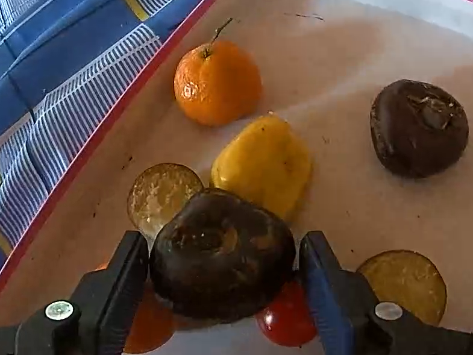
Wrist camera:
Tell me: the dark fruit near [419, 125] or the orange near [216, 79], which is nearer the camera?

The dark fruit is closer to the camera.

Before the grasp: does the orange near [216, 79] fit within a 1.8 cm grip aperture? Answer yes or no.

No

